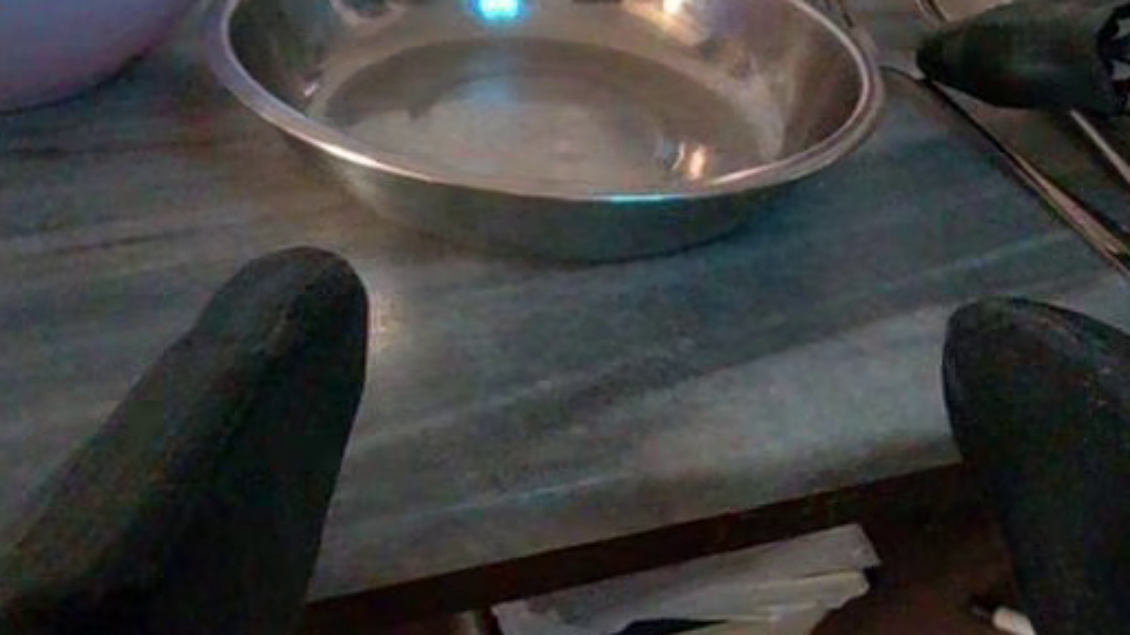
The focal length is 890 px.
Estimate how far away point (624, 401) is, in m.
0.158
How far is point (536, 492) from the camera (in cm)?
14.2
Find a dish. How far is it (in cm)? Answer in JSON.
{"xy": [542, 74], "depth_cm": 24.7}
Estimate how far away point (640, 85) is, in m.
0.248
